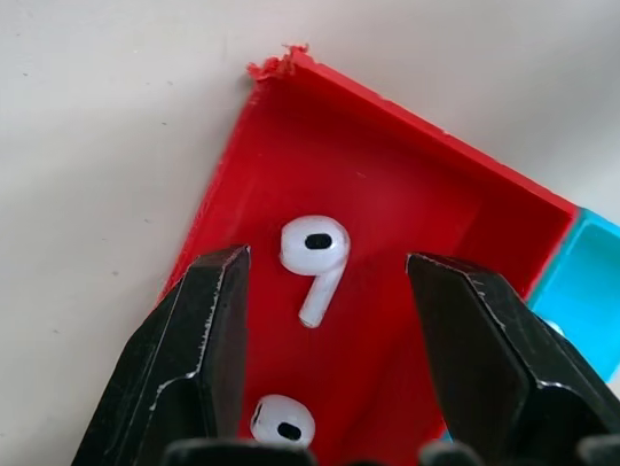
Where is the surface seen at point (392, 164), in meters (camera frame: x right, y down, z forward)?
(0.021, -0.017, 0.116)

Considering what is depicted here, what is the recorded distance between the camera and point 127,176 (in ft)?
0.36

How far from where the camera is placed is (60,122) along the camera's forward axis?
0.10 metres

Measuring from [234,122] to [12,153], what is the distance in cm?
5.2

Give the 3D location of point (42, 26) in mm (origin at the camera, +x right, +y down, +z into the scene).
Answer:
(-59, -46, 99)

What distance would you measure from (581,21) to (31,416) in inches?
7.05

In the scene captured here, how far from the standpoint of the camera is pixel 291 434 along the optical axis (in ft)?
0.41

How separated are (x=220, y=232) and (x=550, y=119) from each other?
9.4 centimetres

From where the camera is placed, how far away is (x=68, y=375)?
0.387ft

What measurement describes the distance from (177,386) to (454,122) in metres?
0.10

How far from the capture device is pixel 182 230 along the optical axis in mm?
113

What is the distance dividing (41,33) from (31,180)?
33 millimetres

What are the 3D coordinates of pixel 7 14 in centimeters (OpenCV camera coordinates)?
(-6.5, -4.7, 9.6)

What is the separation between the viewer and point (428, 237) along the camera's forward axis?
4.87 inches

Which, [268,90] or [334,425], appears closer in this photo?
[268,90]

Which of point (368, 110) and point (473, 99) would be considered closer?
point (368, 110)

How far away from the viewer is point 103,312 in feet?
0.38

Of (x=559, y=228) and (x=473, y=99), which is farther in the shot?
(x=473, y=99)

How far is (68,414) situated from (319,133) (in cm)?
10.0

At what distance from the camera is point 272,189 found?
11.4cm

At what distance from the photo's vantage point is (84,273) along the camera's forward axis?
112 mm
